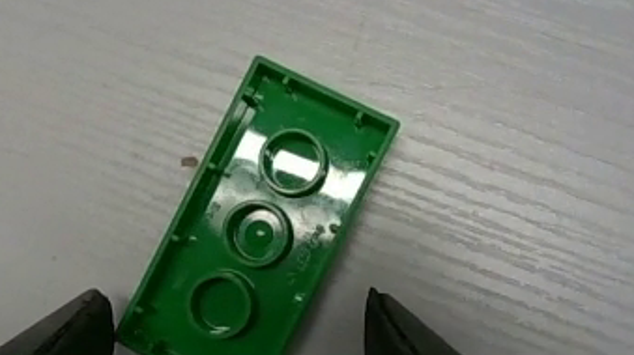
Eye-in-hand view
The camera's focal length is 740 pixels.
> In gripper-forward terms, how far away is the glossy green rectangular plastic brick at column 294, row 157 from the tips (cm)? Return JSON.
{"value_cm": 2.5}
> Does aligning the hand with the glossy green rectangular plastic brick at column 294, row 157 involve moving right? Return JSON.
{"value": true}
